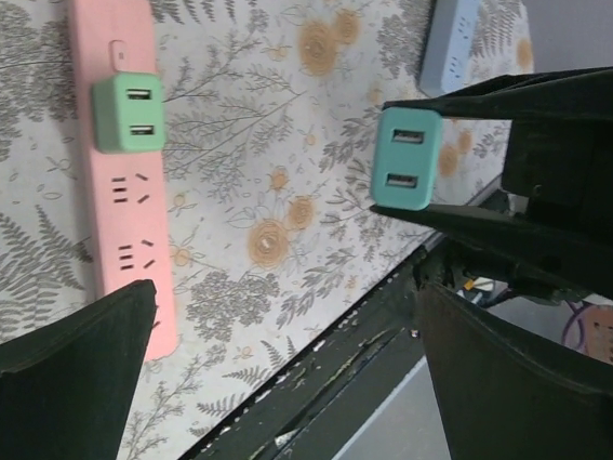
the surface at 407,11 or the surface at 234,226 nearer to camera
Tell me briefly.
That would be the surface at 234,226.
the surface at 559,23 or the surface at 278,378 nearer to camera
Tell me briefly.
That would be the surface at 278,378.
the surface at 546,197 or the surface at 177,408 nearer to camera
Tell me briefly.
That would be the surface at 546,197.
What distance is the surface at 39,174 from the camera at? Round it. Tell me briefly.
It's roughly 27cm from the lens.
